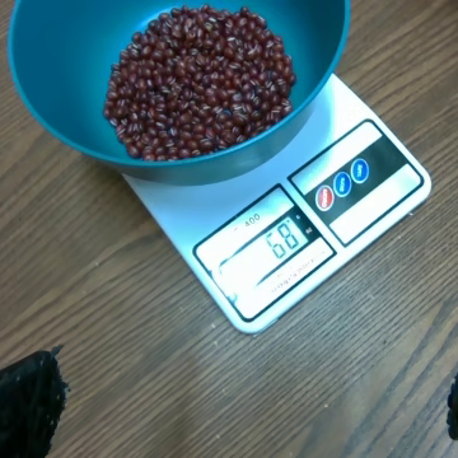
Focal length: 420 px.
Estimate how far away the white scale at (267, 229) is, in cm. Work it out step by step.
True span ≈ 15.1 cm
Edges: (186, 260), (375, 117)
Span in the image = √((375 - 186)² + (260 - 117)²) = 237 px
Depth = focal length × true span / span in the image = 420 × 15.1 / 237 = 26.8 cm
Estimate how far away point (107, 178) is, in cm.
28.8
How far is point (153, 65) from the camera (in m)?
0.256
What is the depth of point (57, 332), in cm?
25.7
